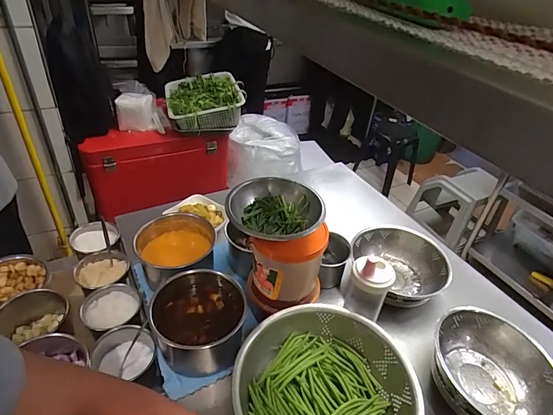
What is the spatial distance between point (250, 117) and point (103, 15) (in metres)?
1.07

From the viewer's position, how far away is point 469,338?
0.74 meters

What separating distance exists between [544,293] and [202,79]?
2.07 meters

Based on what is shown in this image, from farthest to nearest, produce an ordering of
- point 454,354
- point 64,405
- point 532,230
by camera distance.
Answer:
point 532,230 > point 454,354 > point 64,405

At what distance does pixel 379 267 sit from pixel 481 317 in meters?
0.23

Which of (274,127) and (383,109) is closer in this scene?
(274,127)

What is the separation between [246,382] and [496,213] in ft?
6.65

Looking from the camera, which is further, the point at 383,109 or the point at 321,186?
the point at 383,109

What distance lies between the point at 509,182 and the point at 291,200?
163.5 cm

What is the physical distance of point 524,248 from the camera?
2065 mm

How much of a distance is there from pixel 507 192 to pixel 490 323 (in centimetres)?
145.1

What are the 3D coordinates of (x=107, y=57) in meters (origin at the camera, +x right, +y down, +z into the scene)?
(-1.162, -1.032, 2.534)

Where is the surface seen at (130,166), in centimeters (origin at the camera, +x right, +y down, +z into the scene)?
(-66.9, -18.7, 169.3)

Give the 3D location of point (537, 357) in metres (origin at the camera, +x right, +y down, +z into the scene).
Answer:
(0.486, 0.278, 0.686)

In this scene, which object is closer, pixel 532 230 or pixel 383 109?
pixel 532 230

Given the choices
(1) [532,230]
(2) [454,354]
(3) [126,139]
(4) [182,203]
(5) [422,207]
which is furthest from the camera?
(5) [422,207]

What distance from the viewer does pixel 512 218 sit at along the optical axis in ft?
6.73

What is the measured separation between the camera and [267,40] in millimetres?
2265

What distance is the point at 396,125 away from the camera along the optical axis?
273.2 centimetres

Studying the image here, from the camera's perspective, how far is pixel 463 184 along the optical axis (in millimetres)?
2165

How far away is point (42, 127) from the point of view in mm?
1467

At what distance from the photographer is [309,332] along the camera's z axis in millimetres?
731

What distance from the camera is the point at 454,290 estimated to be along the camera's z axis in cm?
88.7
